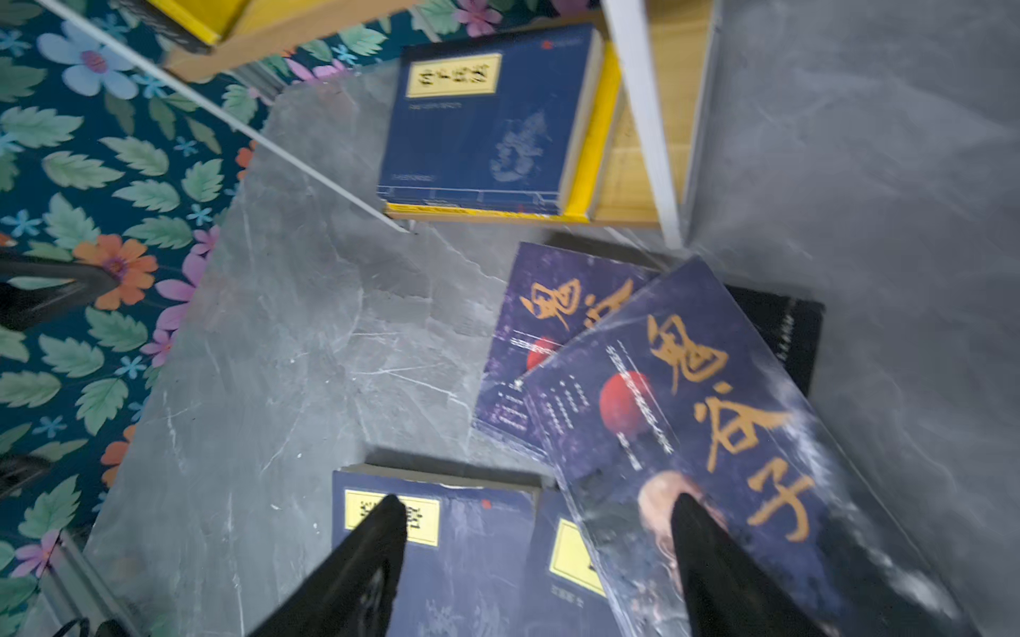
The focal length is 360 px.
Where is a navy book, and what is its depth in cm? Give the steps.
Position in the image: (490, 118)
Opposite edges: (483, 209), (496, 36)
Apparent span = √((496 − 483)² + (209 − 36)²) = 173 px
Real span ≈ 13.5 cm
Depth = focal length × real span / apparent span = 360 × 13.5 / 173 = 28.1 cm
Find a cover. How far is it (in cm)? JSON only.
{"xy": [469, 527], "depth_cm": 26.4}
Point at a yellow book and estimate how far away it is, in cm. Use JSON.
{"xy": [582, 200], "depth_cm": 25.7}
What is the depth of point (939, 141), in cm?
22.2
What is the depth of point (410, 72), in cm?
32.4
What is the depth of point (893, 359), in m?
0.202
